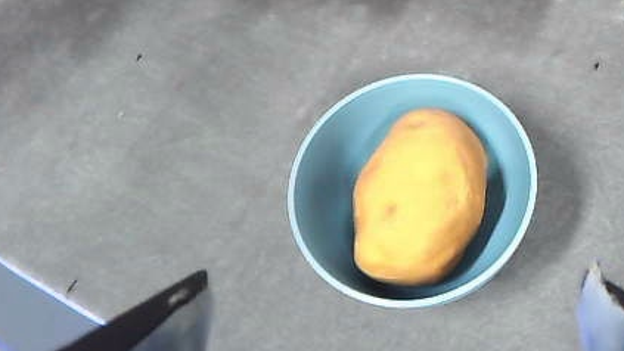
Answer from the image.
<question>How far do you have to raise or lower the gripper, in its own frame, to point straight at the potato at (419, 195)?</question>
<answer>down 0.056 m</answer>
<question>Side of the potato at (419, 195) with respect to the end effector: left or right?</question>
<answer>right</answer>
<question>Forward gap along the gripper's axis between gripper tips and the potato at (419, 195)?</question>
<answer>0.169 m</answer>
